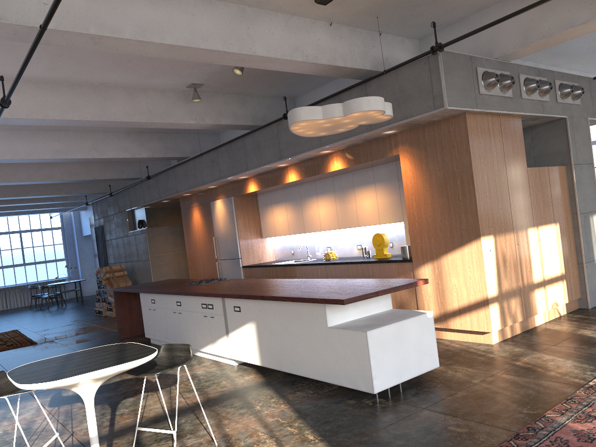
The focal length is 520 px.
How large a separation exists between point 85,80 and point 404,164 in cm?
440

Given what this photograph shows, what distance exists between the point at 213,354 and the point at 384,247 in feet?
9.38

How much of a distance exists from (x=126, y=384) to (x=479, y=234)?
4.61 m

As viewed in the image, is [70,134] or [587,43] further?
[70,134]

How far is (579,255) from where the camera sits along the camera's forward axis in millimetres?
7295

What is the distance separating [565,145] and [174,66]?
5498mm

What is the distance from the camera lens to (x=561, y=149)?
7.32m

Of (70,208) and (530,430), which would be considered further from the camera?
(70,208)

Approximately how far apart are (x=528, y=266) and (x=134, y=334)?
7.18m

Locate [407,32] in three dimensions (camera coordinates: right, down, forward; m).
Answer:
(1.12, -2.61, 6.67)

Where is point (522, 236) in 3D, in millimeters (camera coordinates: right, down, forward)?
(2552, 23, 6480)

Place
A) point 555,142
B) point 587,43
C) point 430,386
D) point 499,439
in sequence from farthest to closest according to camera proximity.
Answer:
point 587,43 > point 555,142 > point 430,386 > point 499,439

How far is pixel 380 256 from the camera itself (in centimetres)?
769

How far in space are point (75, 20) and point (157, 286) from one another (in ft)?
17.7

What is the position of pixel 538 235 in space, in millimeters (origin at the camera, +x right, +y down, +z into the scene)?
(2851, 9, 6717)

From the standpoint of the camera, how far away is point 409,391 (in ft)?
15.7

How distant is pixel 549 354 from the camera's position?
17.6 ft

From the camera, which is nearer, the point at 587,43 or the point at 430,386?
the point at 430,386

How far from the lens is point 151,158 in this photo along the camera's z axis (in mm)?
10678

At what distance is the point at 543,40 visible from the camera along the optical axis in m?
5.71

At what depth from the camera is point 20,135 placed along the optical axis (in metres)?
9.09

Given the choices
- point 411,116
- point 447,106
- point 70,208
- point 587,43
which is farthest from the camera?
point 70,208

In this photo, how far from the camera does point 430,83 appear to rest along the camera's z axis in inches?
223
